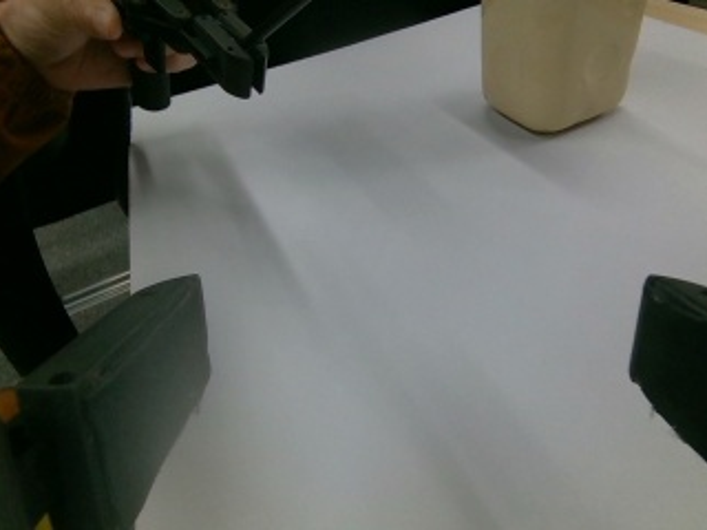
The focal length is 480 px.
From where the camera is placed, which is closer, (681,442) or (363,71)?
(681,442)

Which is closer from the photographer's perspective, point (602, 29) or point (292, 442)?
point (292, 442)

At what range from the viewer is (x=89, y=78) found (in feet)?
1.111

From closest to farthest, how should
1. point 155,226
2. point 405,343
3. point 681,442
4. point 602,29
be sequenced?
1. point 681,442
2. point 405,343
3. point 602,29
4. point 155,226

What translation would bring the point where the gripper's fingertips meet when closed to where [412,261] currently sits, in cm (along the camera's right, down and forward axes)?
(2.0, -1.0, 16.3)

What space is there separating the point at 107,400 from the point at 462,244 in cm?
23.6

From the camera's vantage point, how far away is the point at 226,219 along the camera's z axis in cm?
34.2

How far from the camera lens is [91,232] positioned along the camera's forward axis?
4.733 feet

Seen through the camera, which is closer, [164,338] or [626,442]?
[164,338]

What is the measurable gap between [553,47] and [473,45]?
211mm

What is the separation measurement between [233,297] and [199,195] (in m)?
0.123

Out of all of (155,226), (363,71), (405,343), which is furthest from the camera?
(363,71)

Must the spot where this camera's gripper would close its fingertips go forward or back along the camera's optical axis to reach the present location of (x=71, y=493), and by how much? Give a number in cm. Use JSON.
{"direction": "back", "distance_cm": 5.2}

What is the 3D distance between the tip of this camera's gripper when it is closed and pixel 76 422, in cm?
7.2

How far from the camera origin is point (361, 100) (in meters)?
0.438

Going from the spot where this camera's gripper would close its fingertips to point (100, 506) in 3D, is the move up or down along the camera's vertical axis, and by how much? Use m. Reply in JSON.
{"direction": "down", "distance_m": 0.022}

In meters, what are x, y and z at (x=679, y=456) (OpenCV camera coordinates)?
(0.122, 0.072, 0.173)

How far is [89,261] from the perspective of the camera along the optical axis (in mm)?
1341

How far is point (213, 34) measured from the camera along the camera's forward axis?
0.250 metres

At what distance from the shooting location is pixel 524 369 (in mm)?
212

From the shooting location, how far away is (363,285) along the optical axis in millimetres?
269

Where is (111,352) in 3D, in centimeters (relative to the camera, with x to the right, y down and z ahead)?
(-3.3, 1.2, 6.7)

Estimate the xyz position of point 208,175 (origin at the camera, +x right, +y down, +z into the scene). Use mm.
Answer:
(-116, -72, 392)

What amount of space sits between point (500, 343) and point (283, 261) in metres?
0.140

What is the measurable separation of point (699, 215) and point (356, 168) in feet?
0.718

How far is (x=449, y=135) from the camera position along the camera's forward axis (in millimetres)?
365

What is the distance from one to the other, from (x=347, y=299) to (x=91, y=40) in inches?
9.63
